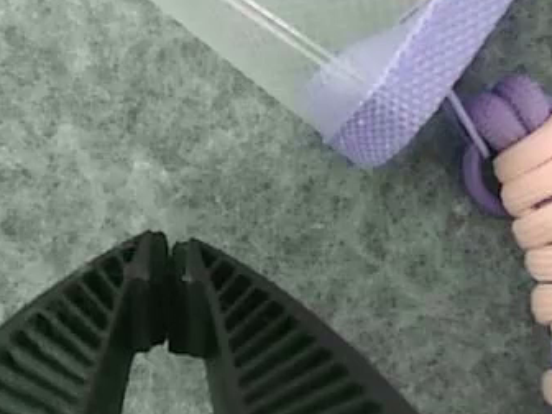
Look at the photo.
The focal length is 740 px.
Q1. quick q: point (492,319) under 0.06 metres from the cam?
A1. No

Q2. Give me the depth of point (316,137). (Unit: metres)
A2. 0.139

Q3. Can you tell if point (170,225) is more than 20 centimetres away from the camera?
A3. No

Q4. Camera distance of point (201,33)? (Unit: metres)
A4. 0.138

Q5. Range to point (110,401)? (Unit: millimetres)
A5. 104

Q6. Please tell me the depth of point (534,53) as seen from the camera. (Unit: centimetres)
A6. 14.0

